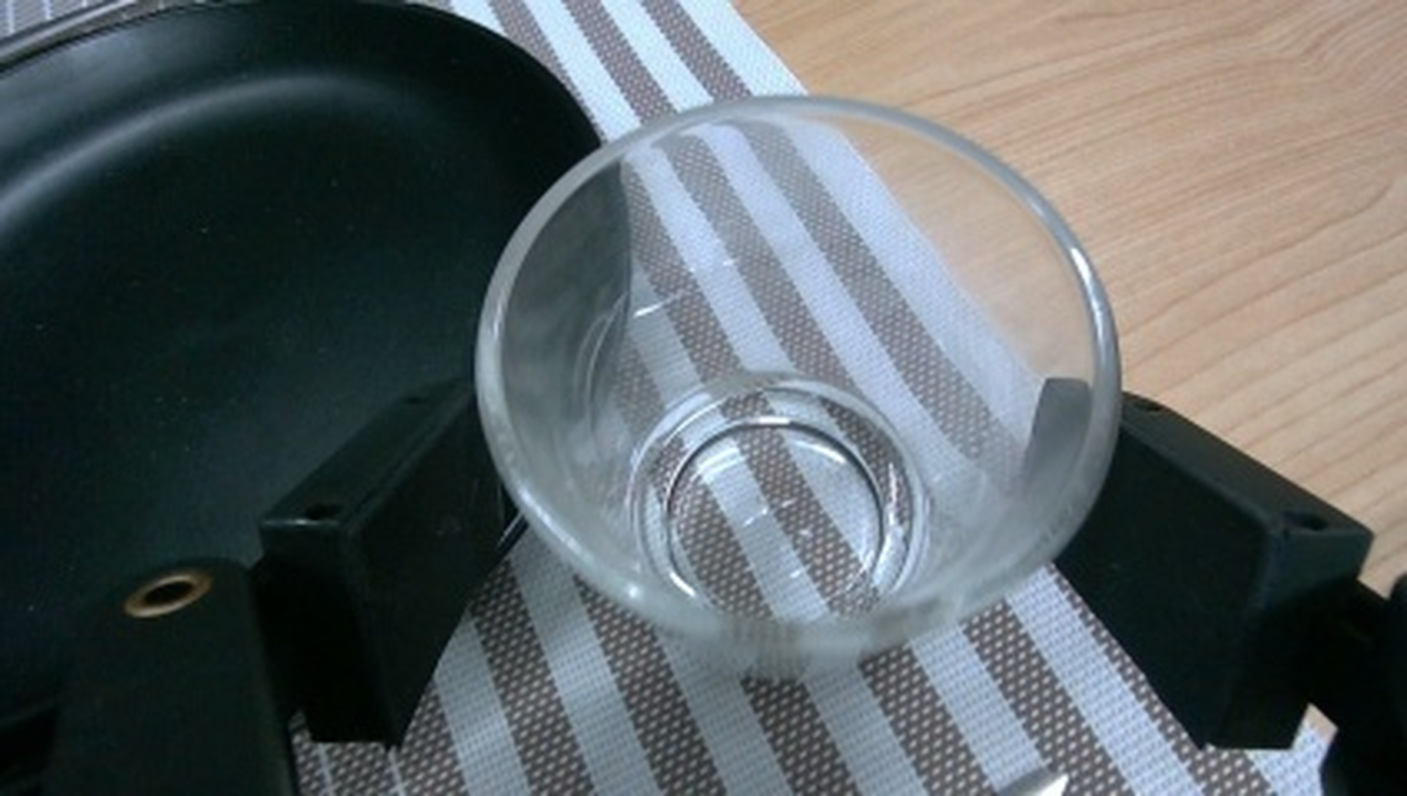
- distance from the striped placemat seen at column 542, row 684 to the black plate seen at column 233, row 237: 14.7cm.
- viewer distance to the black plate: 19.4cm.
